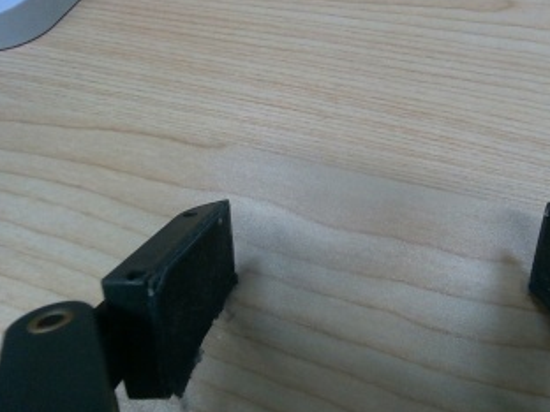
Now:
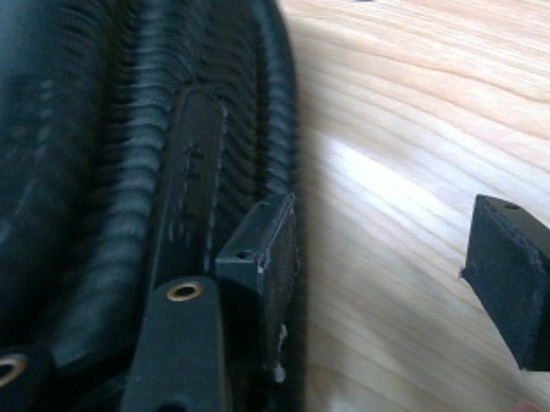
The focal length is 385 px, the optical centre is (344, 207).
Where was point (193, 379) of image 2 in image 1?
on the gripper
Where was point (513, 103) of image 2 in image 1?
[181, 154]
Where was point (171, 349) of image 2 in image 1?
on the gripper
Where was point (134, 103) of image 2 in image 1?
out of view
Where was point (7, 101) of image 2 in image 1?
out of view
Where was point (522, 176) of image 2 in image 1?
hidden
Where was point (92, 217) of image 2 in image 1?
out of view
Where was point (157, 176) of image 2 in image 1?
out of view
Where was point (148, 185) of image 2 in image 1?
out of view
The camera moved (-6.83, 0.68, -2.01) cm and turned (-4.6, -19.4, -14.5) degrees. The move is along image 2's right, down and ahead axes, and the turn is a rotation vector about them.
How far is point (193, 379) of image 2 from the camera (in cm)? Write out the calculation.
In image 1: it moves with the camera, so can't triangulate
Depth by eye ≈ 4.9 cm
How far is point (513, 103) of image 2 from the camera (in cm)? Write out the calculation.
In image 1: (181, 154)
Lens distortion: small
Corrected for the turn = (181, 154) rotated by (4.6, 19.4, 14.5) degrees = (338, 106)
Shift in x = 338 - 513 = -175 px
Pixels from centre = 338 - 344 = -6 px
Depth = (focal length × move right - pixels from centre × move ahead) / shift = (385 × (-6.83) - (-6) × (-2.01)) / (-175) = (-2629.55 - 12.06) / (-175) = -2641.61 / (-175) = 15.1 cm
